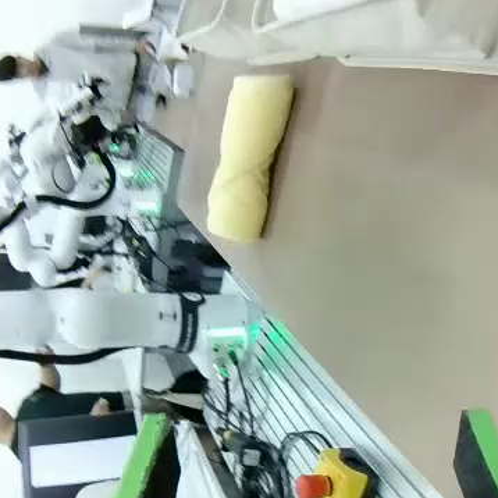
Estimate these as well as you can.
the yellow towel_width: 70 mm
the yellow towel span: 217 mm
the yellow towel distance from viewpoint: 594 mm
